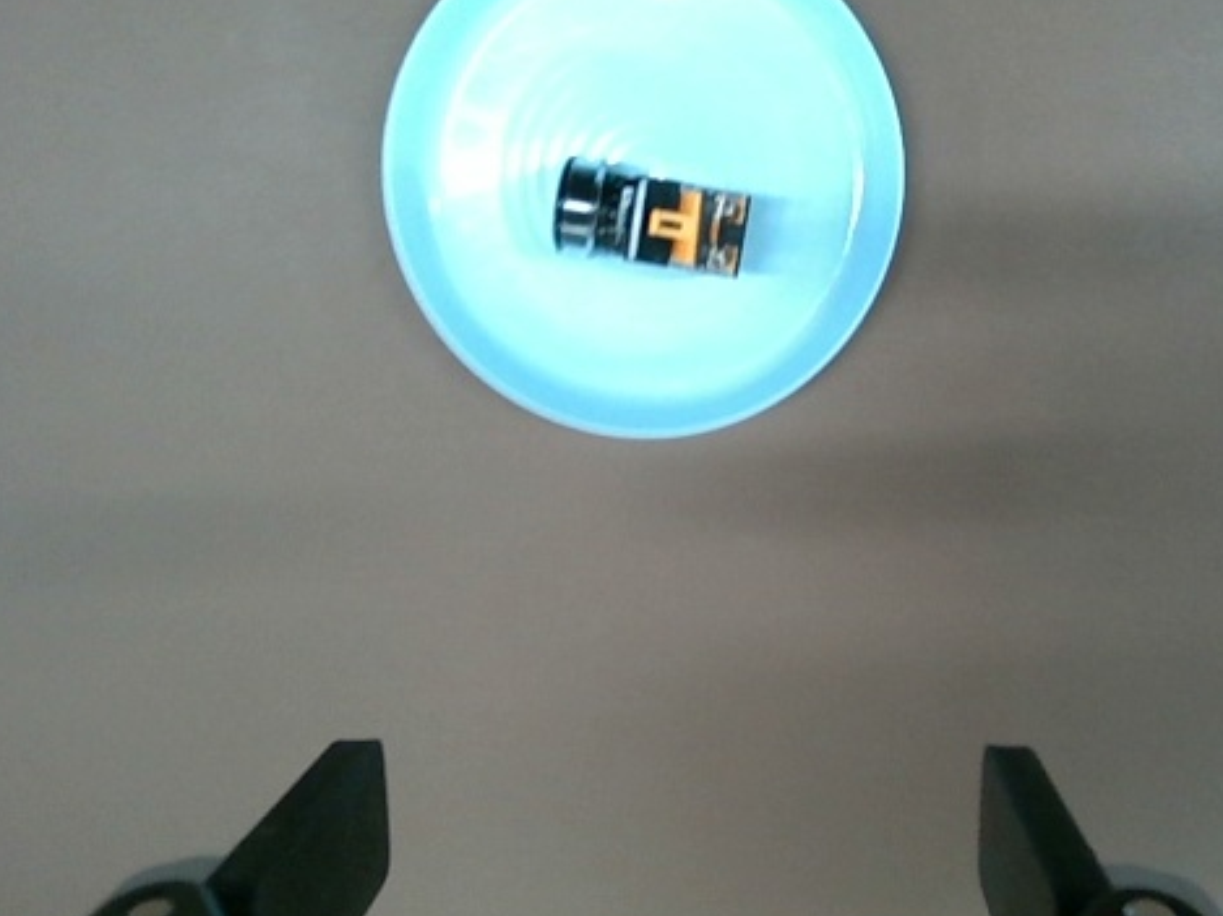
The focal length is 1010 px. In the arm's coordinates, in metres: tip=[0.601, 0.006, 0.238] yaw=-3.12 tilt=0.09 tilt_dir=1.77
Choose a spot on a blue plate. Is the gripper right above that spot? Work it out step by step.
Blue plate: pixel (661, 40)
Going straight down, the gripper lands at: (710, 469)
Error right in the image ≈ -0.014 m
Error up in the image ≈ 0.161 m
Image right, in the arm's axes = (cos(yaw), sin(yaw)) = (cos(-3.12), sin(-3.12)) = (-1.000, -0.022)
Image up, in the arm's axes = (-sin(yaw), cos(yaw)) = (0.022, -1.000)
Move = error right * image right + error up * image up = -0.014 * (-1.000, -0.022) + 0.161 * (0.022, -1.000) = (0.018, -0.161) m
Goal = tip + move = (0.601, 0.006) + (0.018, -0.161) = (0.619, -0.155) m
Distance to move = sqrt(0.018^2 + (-0.161)^2) = 0.162 m
Lined up (within 0.02 m)? 0.162 >= 0.02, so no
